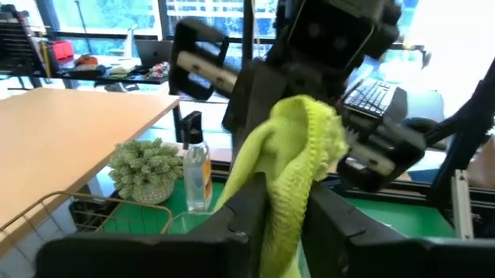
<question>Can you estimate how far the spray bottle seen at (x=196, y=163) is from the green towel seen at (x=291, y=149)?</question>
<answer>39.7 cm</answer>
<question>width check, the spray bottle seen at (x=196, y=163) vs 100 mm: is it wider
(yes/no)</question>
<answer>no</answer>
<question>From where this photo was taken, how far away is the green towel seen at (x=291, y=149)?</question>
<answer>10.1 cm</answer>
